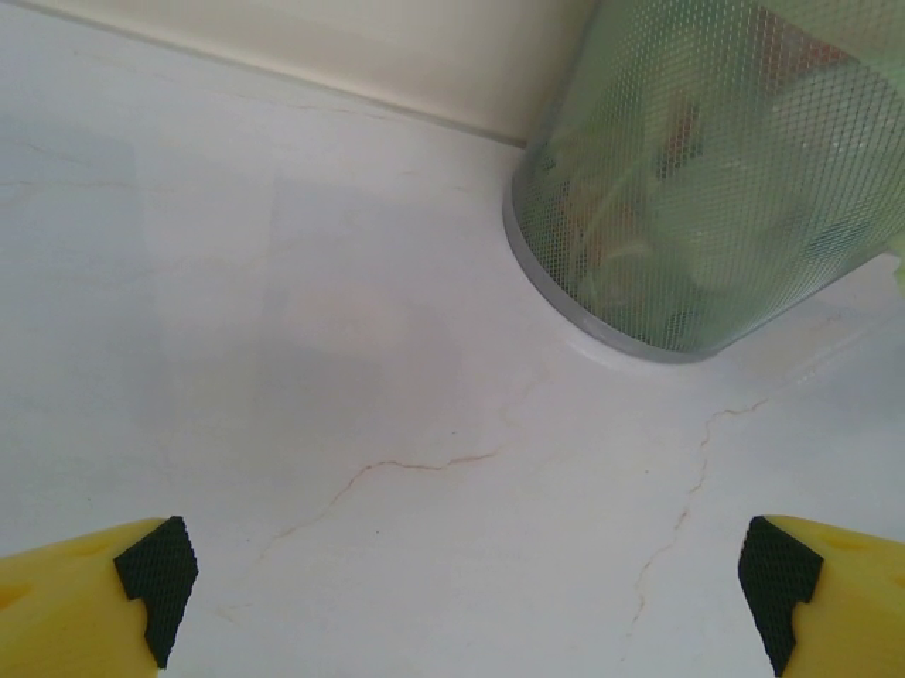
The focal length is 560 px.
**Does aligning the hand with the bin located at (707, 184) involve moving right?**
yes

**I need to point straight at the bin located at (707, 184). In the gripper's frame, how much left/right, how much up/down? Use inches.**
right by 4.8 in / up by 0.9 in

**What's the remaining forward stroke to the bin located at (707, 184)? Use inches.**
8.2 in

